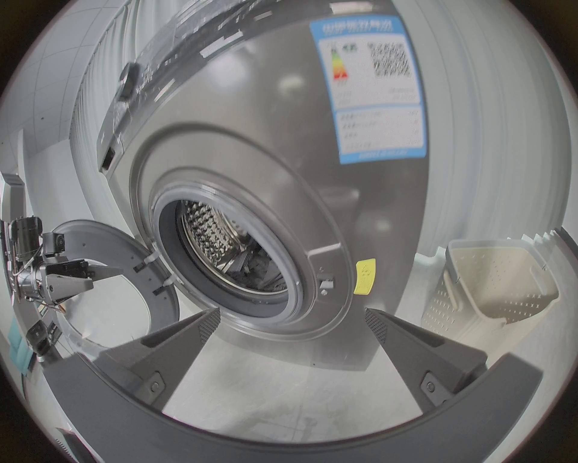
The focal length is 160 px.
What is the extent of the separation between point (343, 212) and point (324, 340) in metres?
0.28

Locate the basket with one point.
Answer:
(500,283)

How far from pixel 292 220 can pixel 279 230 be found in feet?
0.07

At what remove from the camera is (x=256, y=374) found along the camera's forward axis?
442 millimetres

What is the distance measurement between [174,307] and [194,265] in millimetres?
137

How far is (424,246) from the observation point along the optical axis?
2.174ft

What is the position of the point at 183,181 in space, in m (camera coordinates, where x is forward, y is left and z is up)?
(0.174, 0.137, 0.064)

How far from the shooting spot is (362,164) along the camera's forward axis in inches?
4.18

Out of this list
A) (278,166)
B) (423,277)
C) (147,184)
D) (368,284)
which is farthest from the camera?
(423,277)

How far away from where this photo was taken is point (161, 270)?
319 millimetres

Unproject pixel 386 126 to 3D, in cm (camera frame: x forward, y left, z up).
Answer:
(8.6, -6.8, 7.4)

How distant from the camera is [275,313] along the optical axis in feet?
1.02

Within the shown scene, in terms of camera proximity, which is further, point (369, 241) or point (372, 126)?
point (369, 241)

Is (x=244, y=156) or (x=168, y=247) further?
(x=168, y=247)

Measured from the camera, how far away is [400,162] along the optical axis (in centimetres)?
9.6

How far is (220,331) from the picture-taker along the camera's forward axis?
0.50 metres

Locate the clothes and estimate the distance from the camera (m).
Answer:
[253,268], 0.495 m

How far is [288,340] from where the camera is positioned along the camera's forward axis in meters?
0.33

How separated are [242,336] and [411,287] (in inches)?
28.62
